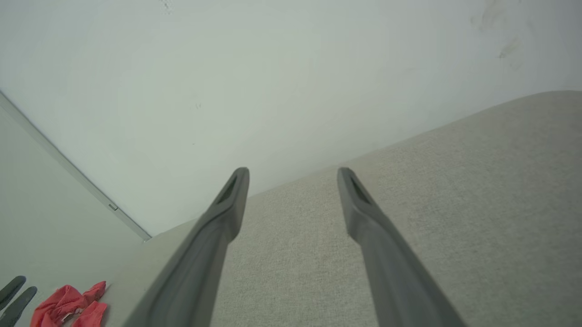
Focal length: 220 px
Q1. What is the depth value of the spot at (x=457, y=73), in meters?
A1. roughly 0.506 meters

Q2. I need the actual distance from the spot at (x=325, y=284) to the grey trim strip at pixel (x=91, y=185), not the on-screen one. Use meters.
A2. roughly 1.073 meters

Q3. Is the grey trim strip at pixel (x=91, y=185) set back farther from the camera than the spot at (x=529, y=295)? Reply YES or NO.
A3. YES

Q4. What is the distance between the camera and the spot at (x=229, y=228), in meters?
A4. roughly 0.082 meters

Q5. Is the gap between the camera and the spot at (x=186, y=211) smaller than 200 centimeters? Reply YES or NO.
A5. YES

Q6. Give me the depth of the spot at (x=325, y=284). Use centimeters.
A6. roughly 24.1 centimeters

